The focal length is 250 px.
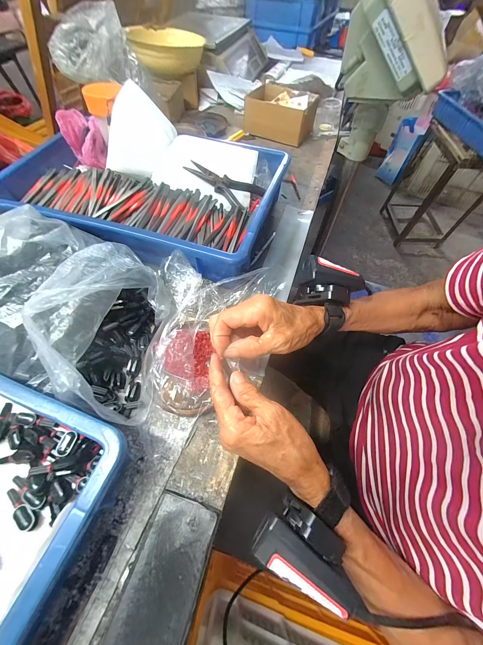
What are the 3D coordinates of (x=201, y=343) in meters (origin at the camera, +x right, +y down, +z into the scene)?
(-0.050, 0.027, 0.308)

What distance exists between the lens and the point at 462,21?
160.7 centimetres

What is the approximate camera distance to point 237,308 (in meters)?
0.234

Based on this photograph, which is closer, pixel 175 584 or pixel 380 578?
pixel 380 578

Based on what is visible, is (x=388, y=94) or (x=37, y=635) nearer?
(x=37, y=635)

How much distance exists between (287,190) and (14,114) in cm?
218.0

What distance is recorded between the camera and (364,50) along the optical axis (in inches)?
14.24

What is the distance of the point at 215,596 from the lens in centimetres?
45.9

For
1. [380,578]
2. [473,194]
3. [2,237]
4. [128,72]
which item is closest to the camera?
[380,578]

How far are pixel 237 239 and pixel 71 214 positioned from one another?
226 millimetres

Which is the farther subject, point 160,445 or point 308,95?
point 308,95

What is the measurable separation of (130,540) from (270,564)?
0.135 m

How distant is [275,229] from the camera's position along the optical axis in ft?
1.429

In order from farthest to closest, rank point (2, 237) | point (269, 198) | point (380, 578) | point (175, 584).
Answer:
point (269, 198), point (2, 237), point (175, 584), point (380, 578)

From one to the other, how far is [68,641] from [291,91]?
0.932 metres

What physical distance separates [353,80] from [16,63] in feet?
6.243

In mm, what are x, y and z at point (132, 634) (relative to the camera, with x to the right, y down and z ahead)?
(-85, 242, 191)

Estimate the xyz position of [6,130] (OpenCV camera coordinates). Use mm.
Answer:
(-804, -656, 842)

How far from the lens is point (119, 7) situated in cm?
68.6

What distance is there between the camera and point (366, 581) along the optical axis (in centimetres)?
18.6

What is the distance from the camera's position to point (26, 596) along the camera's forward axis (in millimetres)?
154

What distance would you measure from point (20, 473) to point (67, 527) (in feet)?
0.385

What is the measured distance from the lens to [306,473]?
193 millimetres
